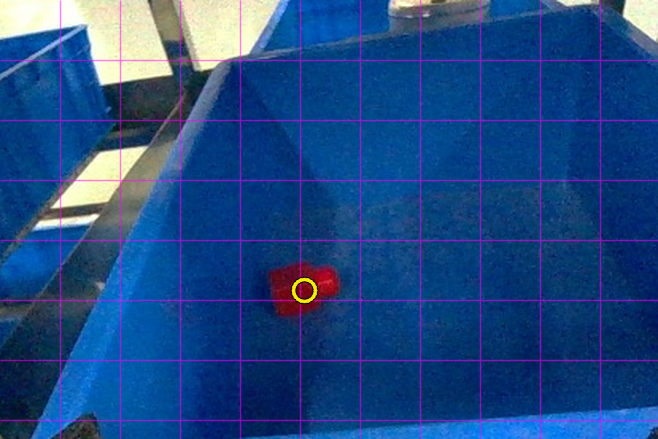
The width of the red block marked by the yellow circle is 6.1 cm.
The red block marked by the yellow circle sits 54.9 cm from the camera.
